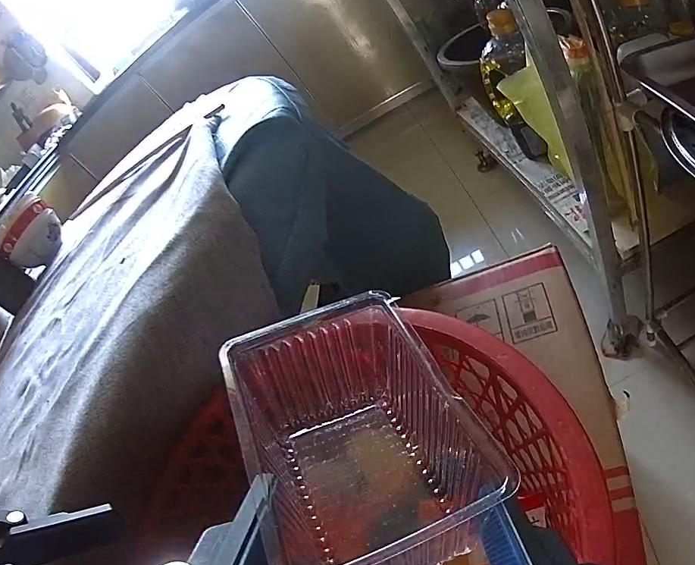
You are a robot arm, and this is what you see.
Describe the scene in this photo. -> A clear plastic tray is held by a gripper above a round red plastic basket, with a cardboard box beside it. To the left, grey and dark teal cloth is draped over something, and a patterned bowl sits at the edge. A metal rack holding bottles stands on the tiled floor to the right, and bright light comes in at the top left.
Looking at this photo, what's the depth of the basket near (x=566, y=433)? Tell me briefly. -> Somewhere near 136 millimeters.
Identify the one closer to the camera: the spot at (x=441, y=334) or the bowl near (x=32, y=229). Answer in a sentence. -> It's the spot at (x=441, y=334).
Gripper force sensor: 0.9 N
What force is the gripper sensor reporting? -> The gripper force sensor reports 0.9 N.
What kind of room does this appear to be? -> A kitchen
Tell me the distance from the viewpoint to the cardboard box near (x=527, y=297). Tell me briefly. -> Maybe 343 millimeters.
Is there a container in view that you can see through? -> Yes, there is.
